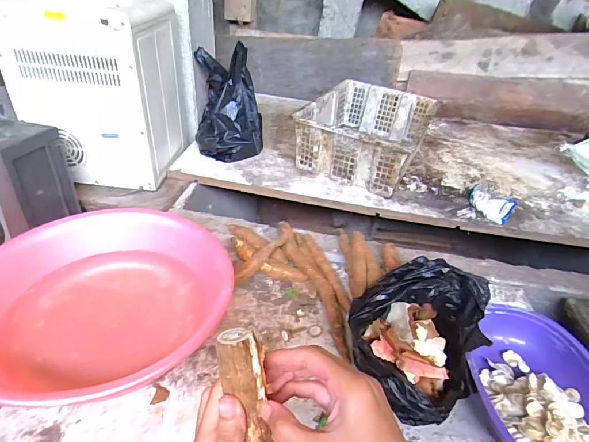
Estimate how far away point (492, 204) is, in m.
0.970
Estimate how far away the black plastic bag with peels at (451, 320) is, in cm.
65.0
